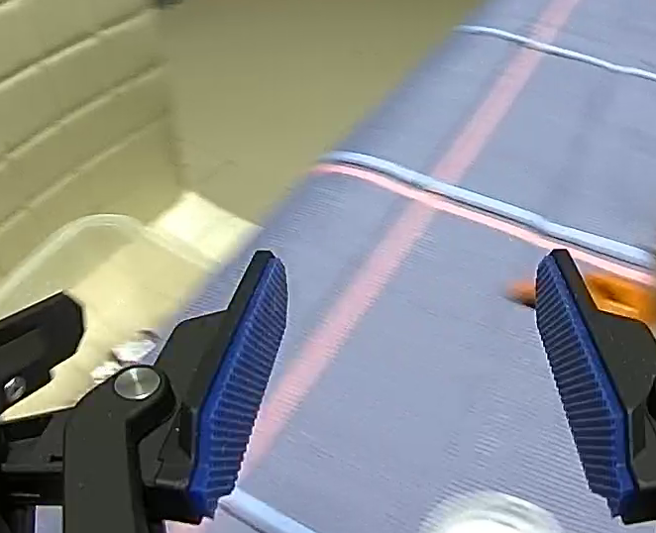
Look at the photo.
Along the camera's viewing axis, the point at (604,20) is 16 inches out.
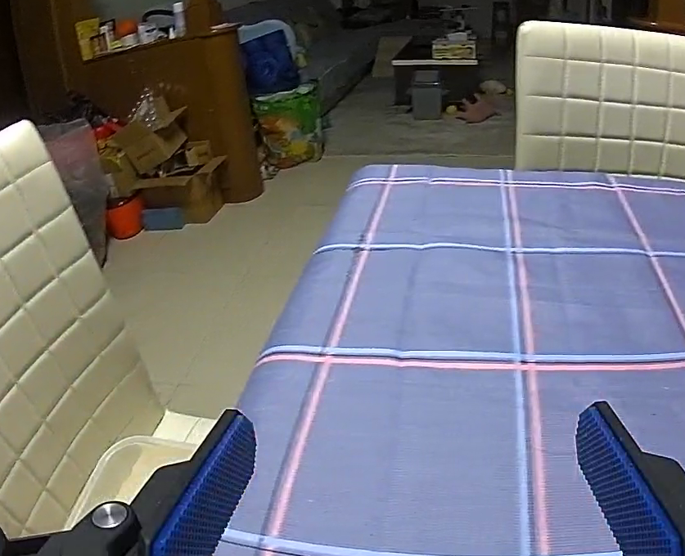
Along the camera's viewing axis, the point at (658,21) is 62 inches out.
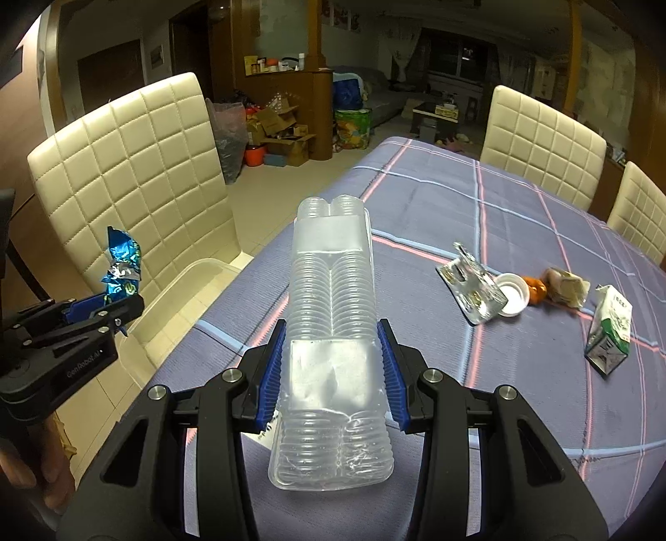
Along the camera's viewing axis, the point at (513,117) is 18 inches out.
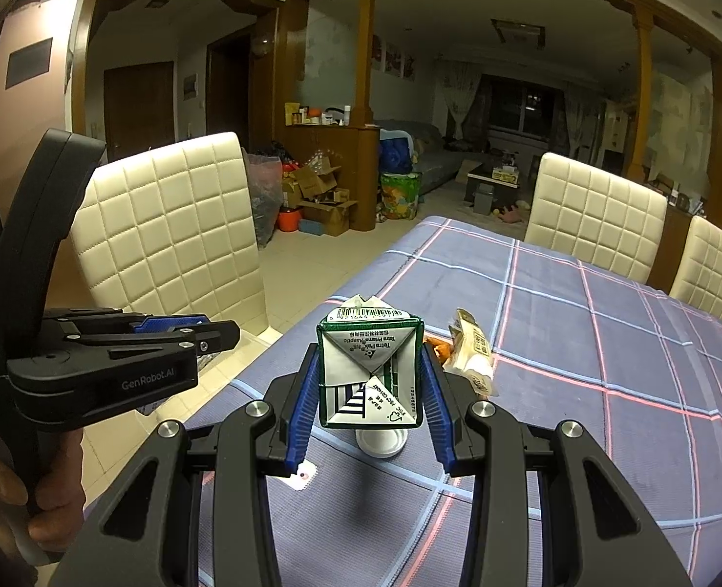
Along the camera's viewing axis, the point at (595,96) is 126 inches out.
